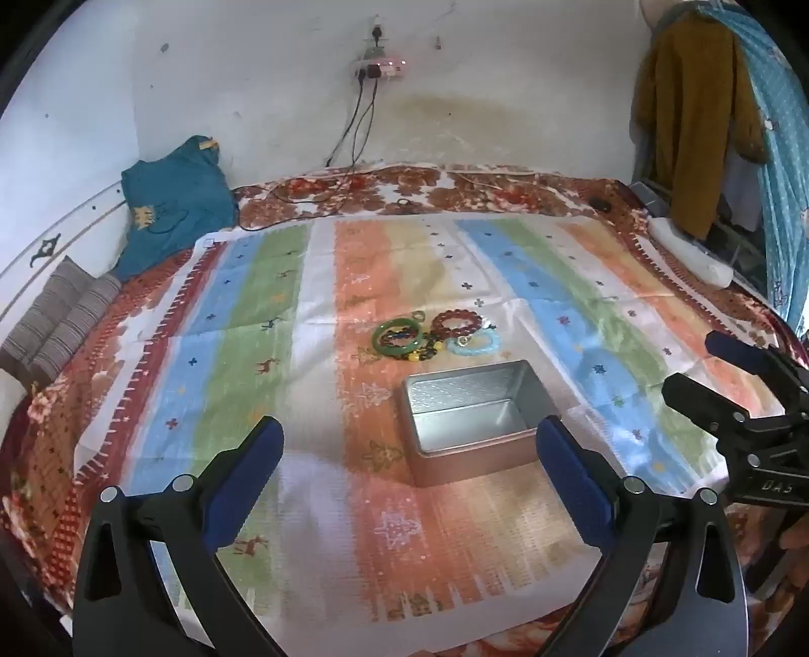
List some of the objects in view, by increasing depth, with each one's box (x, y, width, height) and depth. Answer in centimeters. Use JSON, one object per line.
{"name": "metal baking tin", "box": [401, 360, 156, 126], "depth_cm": 32.3}
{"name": "green bangle", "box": [372, 317, 52, 39], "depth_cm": 42.1}
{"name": "light blue bead bracelet", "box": [445, 328, 56, 29], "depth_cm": 42.4}
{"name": "brown bead bracelet", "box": [379, 327, 39, 20], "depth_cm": 42.9}
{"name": "brown bead bracelet", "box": [431, 309, 51, 32], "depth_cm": 44.8}
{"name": "teal cloth bag", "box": [112, 135, 126, 147], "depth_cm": 69.0}

